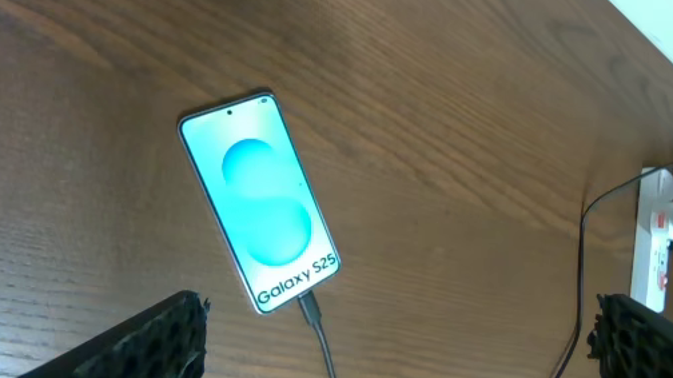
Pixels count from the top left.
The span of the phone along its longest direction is 14.3 cm.
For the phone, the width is 6.7 cm.
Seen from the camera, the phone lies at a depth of 29.5 cm.
